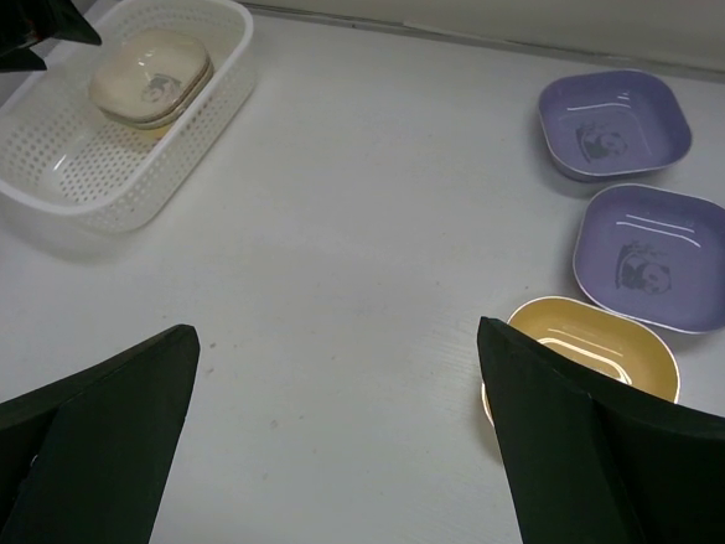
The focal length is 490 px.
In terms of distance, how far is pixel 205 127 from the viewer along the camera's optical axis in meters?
0.59

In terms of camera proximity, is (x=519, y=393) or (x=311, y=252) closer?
(x=519, y=393)

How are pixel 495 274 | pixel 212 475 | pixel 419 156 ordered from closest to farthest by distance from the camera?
pixel 212 475 < pixel 495 274 < pixel 419 156

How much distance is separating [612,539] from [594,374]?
0.03 m

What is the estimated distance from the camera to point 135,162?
0.63 m

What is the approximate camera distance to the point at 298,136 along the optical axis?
61.5 cm

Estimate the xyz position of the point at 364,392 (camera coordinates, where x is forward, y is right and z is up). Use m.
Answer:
(0.461, 0.002, -0.113)

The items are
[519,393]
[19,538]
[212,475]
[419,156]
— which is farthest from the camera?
[419,156]

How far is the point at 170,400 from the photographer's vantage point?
0.12 m

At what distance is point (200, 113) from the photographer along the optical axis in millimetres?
564

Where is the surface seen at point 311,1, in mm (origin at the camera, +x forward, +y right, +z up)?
(729, -77, 407)

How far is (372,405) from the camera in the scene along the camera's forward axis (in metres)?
0.45

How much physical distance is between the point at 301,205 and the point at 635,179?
1.192 ft

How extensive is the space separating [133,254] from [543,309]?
454 mm

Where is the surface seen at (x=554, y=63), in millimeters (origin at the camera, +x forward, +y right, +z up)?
(612, 241, 261)

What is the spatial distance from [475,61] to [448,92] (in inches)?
2.51

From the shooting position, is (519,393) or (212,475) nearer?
(519,393)

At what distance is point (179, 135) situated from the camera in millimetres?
545

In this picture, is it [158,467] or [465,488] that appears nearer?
[158,467]

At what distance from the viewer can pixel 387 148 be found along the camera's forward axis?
587 mm

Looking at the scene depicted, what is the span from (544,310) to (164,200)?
17.39 inches

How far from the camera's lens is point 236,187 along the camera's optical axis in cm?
59.3

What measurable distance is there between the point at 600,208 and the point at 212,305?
1.348 ft
